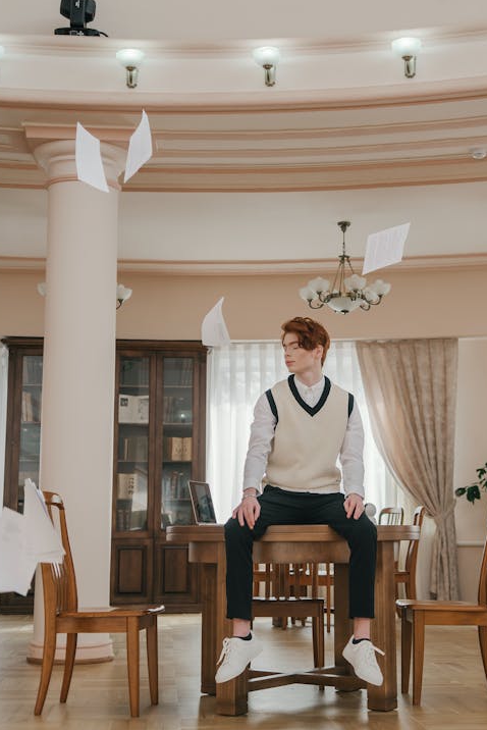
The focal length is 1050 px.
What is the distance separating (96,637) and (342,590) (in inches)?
70.1

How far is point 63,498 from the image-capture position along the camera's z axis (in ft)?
18.9

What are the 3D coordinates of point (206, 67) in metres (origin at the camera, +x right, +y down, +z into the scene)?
(-0.21, -1.67, 5.88)

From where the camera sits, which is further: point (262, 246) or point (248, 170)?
point (262, 246)

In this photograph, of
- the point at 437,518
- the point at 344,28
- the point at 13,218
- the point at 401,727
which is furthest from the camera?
the point at 437,518

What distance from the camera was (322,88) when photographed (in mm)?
5780

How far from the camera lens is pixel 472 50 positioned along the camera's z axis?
5639 millimetres

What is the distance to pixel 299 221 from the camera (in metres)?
8.17

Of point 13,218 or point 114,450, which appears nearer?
point 13,218

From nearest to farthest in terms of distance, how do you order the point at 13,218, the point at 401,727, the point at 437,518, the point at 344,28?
the point at 401,727, the point at 344,28, the point at 13,218, the point at 437,518

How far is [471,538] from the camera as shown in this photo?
385 inches

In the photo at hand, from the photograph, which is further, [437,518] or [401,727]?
[437,518]

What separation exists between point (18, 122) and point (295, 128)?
1567mm

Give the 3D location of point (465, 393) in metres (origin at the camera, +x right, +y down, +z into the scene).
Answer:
(2.11, 0.27, 9.93)

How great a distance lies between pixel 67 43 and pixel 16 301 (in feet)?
14.3

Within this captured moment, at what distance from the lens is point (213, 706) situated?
4.31 m

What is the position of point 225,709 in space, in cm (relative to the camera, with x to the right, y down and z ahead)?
(-7, 131, 407)

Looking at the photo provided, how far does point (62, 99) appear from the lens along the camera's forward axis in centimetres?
566

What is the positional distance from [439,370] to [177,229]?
114 inches

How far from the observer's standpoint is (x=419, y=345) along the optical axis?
978 cm

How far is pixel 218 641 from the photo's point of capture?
4.27 m

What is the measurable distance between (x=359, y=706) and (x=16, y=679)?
1848 mm

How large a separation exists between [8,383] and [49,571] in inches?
225
